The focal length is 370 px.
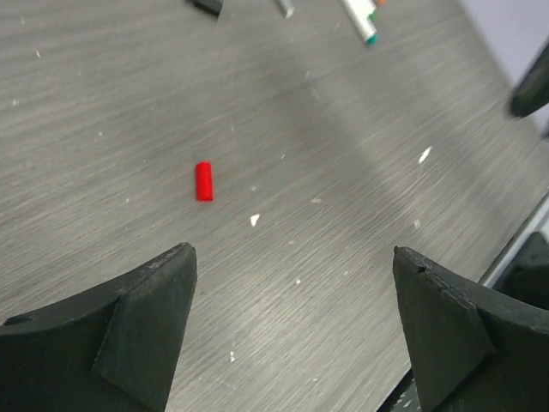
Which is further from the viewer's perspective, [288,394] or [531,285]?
[531,285]

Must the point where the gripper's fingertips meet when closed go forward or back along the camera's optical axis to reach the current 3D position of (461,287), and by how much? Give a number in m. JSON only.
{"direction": "back", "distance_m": 0.056}

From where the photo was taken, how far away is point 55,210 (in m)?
0.25

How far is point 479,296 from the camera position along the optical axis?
0.09 m

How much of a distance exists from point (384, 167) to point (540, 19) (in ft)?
1.25

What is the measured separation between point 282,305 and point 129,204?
0.455ft

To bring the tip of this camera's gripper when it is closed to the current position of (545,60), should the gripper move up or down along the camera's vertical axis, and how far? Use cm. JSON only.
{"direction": "up", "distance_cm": 7.4}

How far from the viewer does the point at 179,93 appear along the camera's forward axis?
12.37 inches

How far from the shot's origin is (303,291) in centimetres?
30.8

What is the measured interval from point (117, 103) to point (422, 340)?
270 mm

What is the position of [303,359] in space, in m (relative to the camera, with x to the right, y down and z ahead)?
(0.023, 0.121, 0.291)

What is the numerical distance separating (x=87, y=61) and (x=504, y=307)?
12.38 inches

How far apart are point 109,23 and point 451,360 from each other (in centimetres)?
33.5

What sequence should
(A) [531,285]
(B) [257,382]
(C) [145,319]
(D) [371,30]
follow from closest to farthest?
(C) [145,319] → (B) [257,382] → (A) [531,285] → (D) [371,30]

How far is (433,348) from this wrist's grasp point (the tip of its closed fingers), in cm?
6.4

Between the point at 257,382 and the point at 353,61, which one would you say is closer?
the point at 257,382

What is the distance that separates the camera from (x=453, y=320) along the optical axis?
88 mm

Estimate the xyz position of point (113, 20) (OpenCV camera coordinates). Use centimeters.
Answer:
(-12.9, -15.0, 30.8)

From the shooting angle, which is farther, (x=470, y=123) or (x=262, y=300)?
(x=470, y=123)

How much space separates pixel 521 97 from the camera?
0.14 m

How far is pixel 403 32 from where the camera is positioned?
47.5 centimetres

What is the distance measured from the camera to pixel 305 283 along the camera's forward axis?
31.1cm

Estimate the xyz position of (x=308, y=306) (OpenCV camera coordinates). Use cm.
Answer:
(2.9, 8.4, 30.6)

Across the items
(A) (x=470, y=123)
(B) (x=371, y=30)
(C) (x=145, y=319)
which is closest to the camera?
(C) (x=145, y=319)

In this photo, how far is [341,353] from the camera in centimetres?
30.7

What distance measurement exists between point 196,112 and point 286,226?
122 millimetres

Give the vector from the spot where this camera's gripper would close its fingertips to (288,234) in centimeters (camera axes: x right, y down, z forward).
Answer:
(0.5, 0.6, 16.9)
